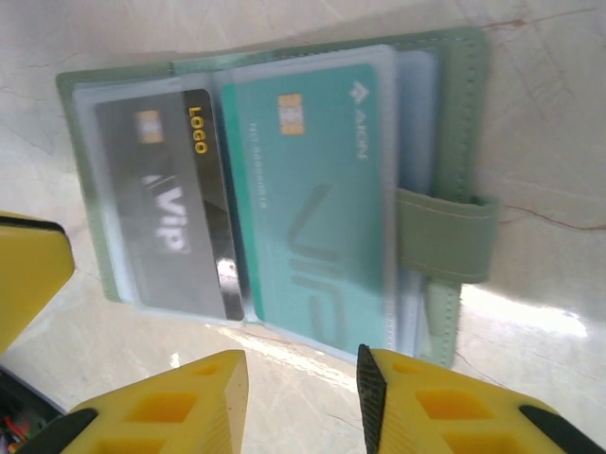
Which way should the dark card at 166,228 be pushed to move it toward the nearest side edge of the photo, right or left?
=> Left.
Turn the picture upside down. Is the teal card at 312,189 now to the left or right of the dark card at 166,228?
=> Left.
